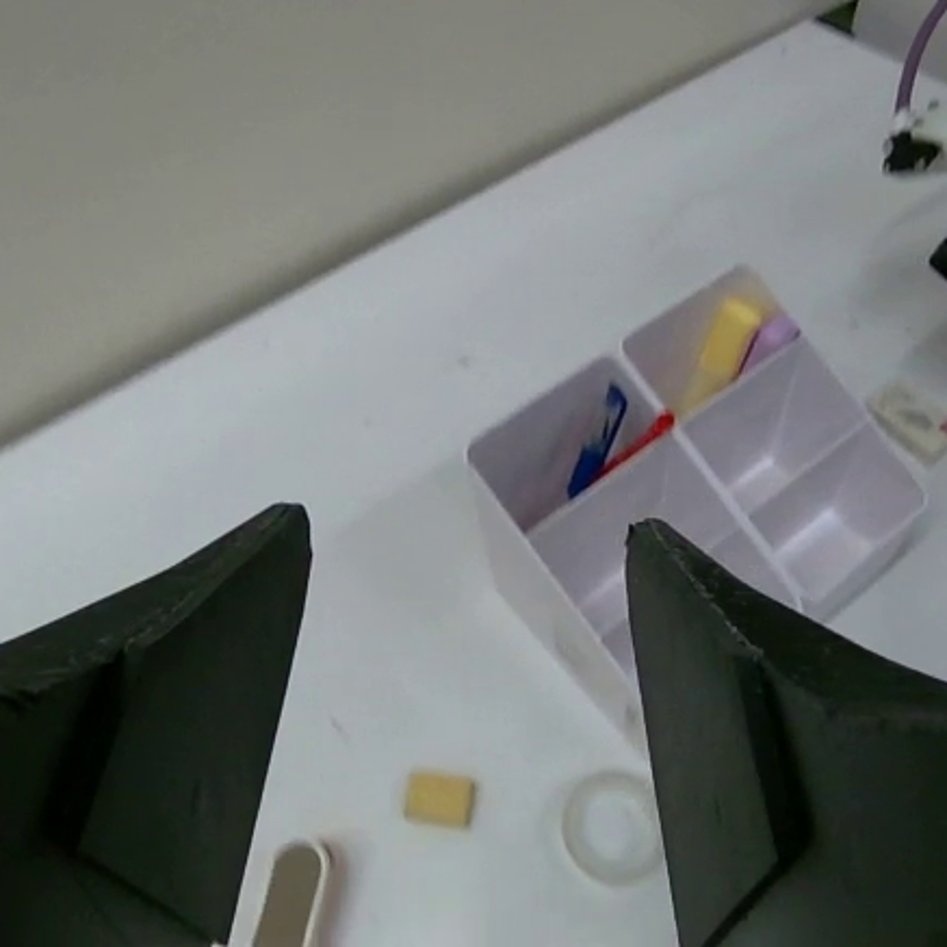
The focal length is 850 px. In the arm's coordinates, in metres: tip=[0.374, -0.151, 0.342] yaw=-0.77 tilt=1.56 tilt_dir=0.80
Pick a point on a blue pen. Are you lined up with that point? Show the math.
Blue pen: at (594, 453)
Going straight down, the gripper lands at: (540, 898)
Offset right in the image ≈ 0.036 m
Offset up in the image ≈ 0.180 m
Image right, in the arm's axes = (cos(yaw), sin(yaw)) = (cos(-0.77), sin(-0.77)) = (0.718, -0.696)
Image up, in the arm's axes = (-sin(yaw), cos(yaw)) = (0.696, 0.718)
Move = offset right · image right + offset up · image up = 0.036 · (0.718, -0.696) + 0.180 · (0.696, 0.718) = (0.151, 0.104) m
Target = tip + move = (0.374, -0.151) + (0.151, 0.104) = (0.525, -0.047) m
Length of the move = √(0.151² + 0.104²) = 0.183 m
Lined up (within 0.02 m)? 0.183 ≥ 0.02, so no
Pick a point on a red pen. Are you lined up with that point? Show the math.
Red pen: at (662, 425)
Going straight down, the gripper lands at: (540, 898)
Offset right in the image ≈ 0.069 m
Offset up in the image ≈ 0.184 m
Image right, in the arm's axes = (cos(yaw), sin(yaw)) = (cos(-0.77), sin(-0.77)) = (0.718, -0.696)
Image up, in the arm's axes = (-sin(yaw), cos(yaw)) = (0.696, 0.718)
Move = offset right · image right + offset up · image up = 0.069 · (0.718, -0.696) + 0.184 · (0.696, 0.718) = (0.178, 0.084) m
Target = tip + move = (0.374, -0.151) + (0.178, 0.084) = (0.552, -0.067) m
Length of the move = √(0.178² + 0.084²) = 0.197 m
Lined up (within 0.02 m)? 0.197 ≥ 0.02, so no
